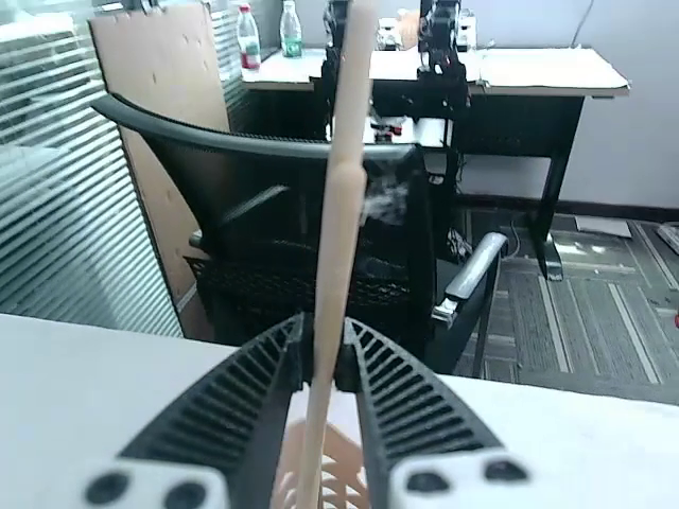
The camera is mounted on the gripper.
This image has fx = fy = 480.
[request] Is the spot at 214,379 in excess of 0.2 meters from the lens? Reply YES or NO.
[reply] NO
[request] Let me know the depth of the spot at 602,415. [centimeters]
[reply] 41.6 centimeters
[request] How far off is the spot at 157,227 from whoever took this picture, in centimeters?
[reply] 104.7 centimeters
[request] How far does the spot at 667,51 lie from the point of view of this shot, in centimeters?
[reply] 169.2 centimeters
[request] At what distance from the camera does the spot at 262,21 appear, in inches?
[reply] 68.7 inches
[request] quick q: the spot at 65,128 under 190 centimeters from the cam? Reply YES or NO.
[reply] YES
